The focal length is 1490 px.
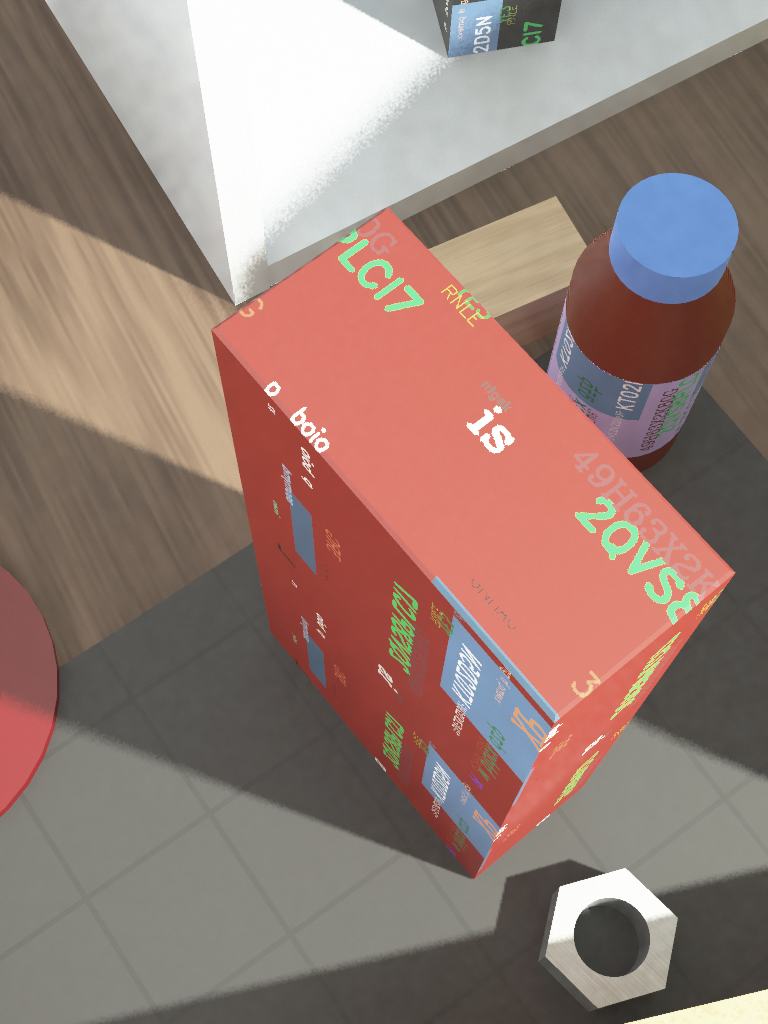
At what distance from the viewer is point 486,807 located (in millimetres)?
333

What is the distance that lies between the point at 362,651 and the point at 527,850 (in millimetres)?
111

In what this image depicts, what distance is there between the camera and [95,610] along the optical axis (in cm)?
44.2

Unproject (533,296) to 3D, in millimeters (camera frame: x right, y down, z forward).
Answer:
(45, -65, 451)

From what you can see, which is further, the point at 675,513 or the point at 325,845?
the point at 325,845

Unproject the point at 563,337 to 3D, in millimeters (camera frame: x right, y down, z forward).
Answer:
(50, -49, 414)

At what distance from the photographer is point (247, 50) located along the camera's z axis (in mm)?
502

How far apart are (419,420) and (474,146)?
254 millimetres

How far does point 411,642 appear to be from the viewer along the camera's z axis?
0.29 metres

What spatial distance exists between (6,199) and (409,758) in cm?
24.3

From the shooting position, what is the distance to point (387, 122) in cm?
49.2

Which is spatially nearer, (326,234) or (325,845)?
(325,845)

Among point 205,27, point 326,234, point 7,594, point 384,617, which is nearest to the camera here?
point 384,617

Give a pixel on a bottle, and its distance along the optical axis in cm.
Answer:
(648,313), 37.8 cm

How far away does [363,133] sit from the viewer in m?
0.49

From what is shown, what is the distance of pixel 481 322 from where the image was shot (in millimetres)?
266

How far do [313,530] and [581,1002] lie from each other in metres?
0.17

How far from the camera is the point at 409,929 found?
409 millimetres
